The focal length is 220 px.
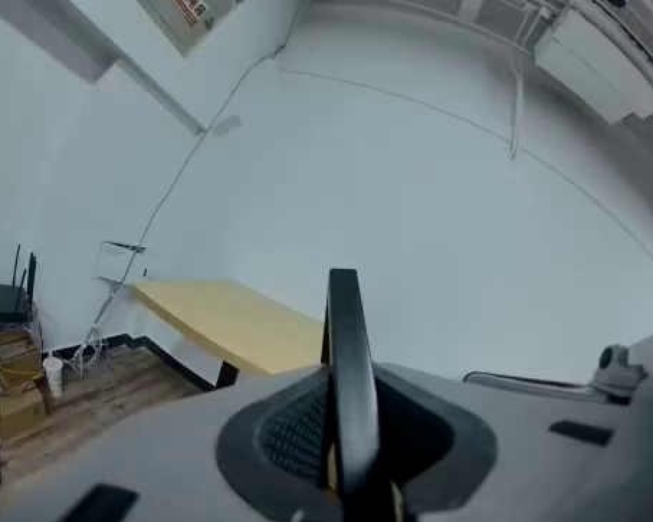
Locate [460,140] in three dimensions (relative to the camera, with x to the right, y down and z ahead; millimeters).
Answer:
(763, -698, 1005)

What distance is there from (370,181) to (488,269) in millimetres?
780

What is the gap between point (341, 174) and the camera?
108.7cm

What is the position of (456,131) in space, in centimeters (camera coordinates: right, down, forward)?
(74.6, -75.7, 101.0)

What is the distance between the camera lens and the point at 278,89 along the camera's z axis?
3.838 feet

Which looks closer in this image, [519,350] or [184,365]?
[519,350]

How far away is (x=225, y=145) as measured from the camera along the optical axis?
3.925 feet

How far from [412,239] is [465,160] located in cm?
57.2

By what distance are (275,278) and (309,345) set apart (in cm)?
48.1

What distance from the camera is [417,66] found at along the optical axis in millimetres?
1057

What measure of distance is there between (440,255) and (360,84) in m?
1.14

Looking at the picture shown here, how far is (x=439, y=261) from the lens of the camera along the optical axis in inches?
39.38

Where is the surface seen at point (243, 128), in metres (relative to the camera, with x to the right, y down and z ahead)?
(-0.526, -0.814, 1.185)

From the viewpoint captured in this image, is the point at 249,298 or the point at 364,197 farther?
the point at 364,197

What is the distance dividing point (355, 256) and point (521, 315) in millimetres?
992

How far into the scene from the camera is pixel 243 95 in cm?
111.0

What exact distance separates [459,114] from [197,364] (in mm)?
2170

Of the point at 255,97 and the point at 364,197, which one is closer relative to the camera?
the point at 364,197

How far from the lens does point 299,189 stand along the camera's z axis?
3.648 ft

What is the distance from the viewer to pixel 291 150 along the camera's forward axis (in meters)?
1.13

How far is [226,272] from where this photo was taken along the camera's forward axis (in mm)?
1144
